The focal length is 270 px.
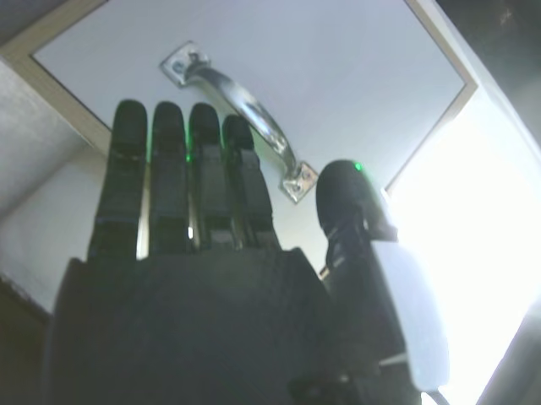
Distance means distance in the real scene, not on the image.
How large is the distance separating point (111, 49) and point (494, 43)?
730 mm

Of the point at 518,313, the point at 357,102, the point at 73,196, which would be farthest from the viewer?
the point at 518,313

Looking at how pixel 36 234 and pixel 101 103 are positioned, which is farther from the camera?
pixel 36 234

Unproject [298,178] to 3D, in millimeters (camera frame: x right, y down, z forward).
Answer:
(21, -31, 214)

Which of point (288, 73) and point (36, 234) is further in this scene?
point (36, 234)

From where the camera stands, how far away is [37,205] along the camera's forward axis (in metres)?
0.313

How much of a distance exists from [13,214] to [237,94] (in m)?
0.324

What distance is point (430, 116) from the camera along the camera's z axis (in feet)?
0.818

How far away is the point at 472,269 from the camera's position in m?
0.476

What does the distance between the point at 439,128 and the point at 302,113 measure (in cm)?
14.2

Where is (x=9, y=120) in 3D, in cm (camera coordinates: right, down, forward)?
(-21.5, -8.0, 20.7)

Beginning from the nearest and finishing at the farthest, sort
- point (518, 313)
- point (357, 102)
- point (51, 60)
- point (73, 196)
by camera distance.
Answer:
point (51, 60) < point (357, 102) < point (73, 196) < point (518, 313)

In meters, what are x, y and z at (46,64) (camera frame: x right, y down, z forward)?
(-0.145, -0.098, 0.162)

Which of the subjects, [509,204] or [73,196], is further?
[509,204]

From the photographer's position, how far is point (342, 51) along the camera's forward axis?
0.227 meters

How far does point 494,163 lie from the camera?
0.492m

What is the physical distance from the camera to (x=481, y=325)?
48.0cm

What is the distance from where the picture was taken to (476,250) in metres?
0.478

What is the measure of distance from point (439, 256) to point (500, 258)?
0.142 meters

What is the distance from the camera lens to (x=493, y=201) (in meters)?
0.488

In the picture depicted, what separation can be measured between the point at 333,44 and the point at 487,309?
1.772ft

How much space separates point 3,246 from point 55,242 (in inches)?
2.31

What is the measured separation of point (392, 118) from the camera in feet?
0.782
